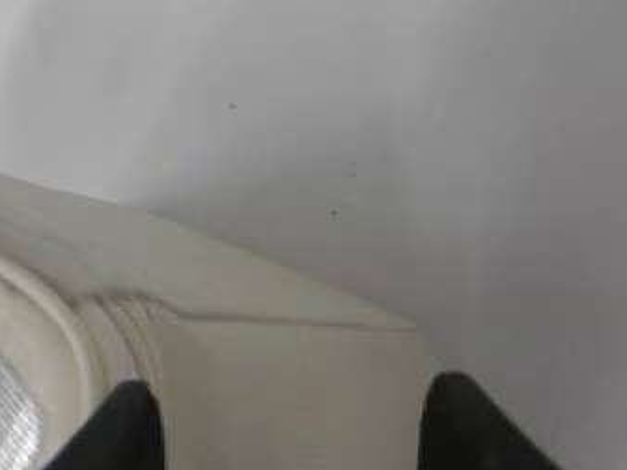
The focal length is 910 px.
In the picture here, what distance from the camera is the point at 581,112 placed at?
27.7 cm

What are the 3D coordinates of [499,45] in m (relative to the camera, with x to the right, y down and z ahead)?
(0.059, -0.060, 0.295)

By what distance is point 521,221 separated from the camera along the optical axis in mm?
281

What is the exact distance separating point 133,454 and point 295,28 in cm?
26.2

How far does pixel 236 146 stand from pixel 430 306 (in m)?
0.104

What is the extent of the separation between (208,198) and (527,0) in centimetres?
13.7

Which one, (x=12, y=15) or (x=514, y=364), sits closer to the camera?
(x=514, y=364)

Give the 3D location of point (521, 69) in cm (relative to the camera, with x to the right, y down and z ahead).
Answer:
(6.5, -5.2, 29.0)

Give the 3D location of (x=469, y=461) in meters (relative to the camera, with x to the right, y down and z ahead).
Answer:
(0.016, 0.024, 0.095)

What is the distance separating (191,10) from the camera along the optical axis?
0.372 metres

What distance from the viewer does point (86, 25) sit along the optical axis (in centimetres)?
40.7

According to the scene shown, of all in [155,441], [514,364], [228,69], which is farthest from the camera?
[228,69]

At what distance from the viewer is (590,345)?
0.262 meters

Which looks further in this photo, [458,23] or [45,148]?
[45,148]

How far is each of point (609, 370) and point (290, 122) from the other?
145mm

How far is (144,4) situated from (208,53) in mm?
46

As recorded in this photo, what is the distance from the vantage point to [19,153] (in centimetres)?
42.1

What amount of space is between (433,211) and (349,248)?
33 millimetres

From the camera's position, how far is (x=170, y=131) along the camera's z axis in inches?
14.55

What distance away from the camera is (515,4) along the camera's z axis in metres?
0.294

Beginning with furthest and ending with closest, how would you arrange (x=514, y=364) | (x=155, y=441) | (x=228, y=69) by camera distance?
(x=228, y=69) → (x=514, y=364) → (x=155, y=441)

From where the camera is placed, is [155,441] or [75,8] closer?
[155,441]

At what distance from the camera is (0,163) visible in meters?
0.428
